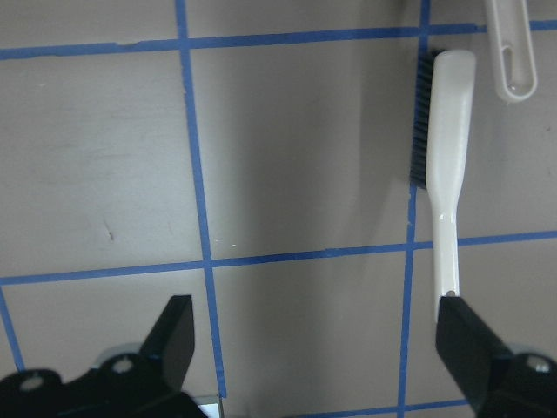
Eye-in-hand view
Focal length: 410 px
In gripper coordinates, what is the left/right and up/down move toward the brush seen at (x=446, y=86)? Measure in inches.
Go 5.2 inches to the right and 4.0 inches up.
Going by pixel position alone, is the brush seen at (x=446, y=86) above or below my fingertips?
In the camera image, the brush seen at (x=446, y=86) is above the fingertips.
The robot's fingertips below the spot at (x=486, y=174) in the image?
Yes.
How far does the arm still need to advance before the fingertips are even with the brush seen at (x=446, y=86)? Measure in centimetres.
24.5 centimetres forward.
